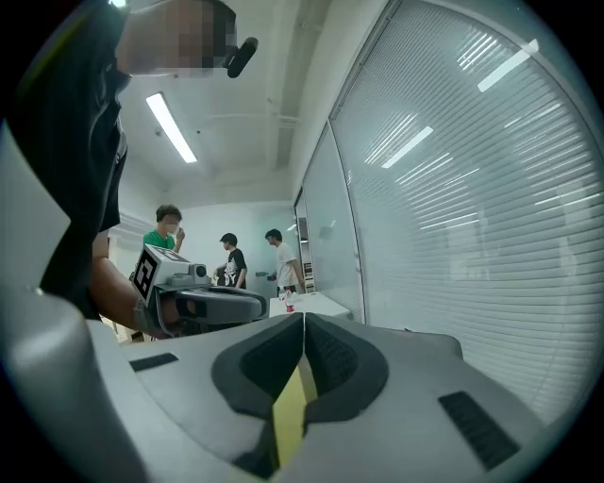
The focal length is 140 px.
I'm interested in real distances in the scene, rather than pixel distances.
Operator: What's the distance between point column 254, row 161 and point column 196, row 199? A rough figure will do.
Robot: approximately 5 ft
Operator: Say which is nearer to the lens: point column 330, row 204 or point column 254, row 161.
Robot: point column 330, row 204
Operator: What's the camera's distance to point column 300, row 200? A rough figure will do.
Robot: approximately 9 ft
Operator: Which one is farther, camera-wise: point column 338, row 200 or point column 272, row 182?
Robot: point column 272, row 182
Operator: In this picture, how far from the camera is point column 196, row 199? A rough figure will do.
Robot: approximately 9 ft
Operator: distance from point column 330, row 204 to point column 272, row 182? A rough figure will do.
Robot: approximately 7 ft
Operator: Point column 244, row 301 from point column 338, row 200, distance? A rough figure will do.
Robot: approximately 4 ft
